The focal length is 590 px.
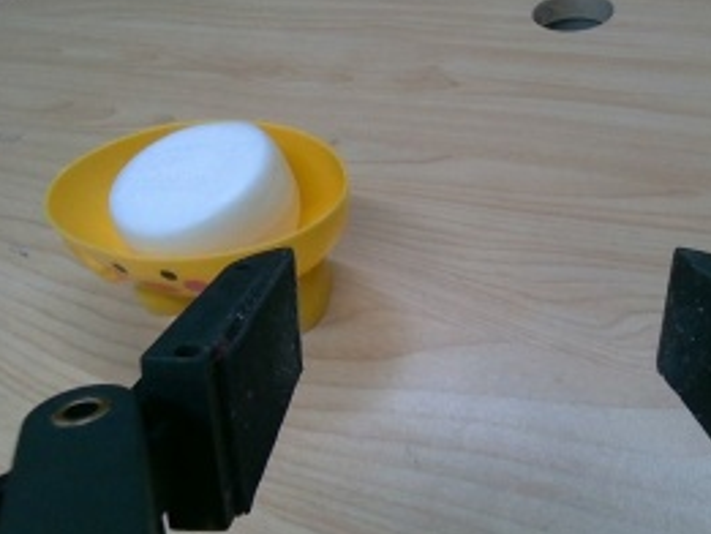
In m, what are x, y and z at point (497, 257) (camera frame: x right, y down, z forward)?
(0.059, -0.004, 0.242)

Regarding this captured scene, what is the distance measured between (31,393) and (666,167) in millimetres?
287

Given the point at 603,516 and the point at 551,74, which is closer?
the point at 603,516

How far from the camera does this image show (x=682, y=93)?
282mm

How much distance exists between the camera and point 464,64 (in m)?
0.345

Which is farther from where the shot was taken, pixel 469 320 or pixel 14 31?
pixel 14 31

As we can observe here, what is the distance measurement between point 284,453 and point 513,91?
222 mm

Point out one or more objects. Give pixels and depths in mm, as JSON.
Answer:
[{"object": "white puck", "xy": [202, 189], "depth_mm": 213}]

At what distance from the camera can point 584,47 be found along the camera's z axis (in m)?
0.328

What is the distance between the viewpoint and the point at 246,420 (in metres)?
0.079

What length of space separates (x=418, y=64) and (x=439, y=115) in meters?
0.058

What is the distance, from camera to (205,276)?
0.208 metres

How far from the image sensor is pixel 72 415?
0.232 feet

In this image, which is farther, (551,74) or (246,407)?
(551,74)

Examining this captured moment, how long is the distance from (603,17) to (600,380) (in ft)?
0.909

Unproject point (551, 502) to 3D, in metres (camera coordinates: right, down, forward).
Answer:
(0.060, 0.072, 0.174)

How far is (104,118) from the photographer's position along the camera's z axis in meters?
0.398

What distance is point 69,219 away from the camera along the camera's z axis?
0.245 m
